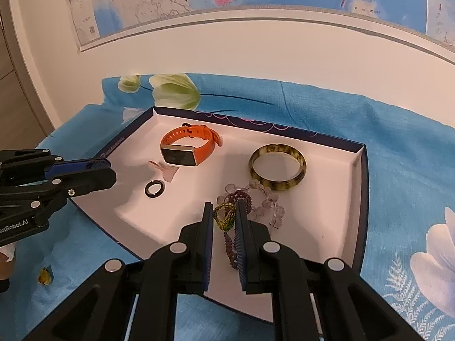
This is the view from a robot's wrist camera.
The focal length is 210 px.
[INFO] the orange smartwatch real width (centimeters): 6.8
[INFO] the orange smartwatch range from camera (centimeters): 23.0
